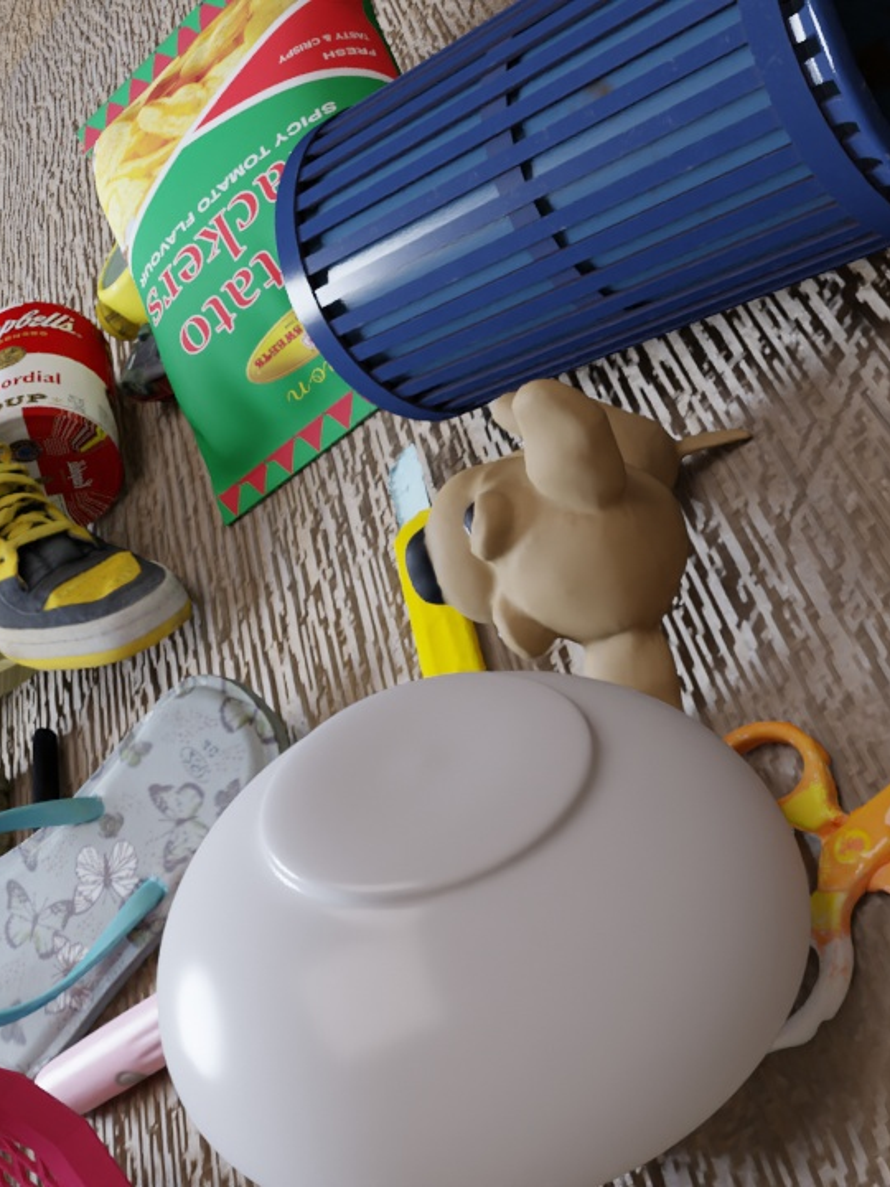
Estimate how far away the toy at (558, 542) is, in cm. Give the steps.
Edges: (433, 499), (686, 566)
Actual size ≈ 8.6 cm
Size in pixels = √((686 - 433)² + (566 - 499)²) = 262 px
Focal length ≈ 1510 px
Distance from the camera = focal length × actual size / size in pixels = 1510 × 8.6 / 262 = 49.6 cm
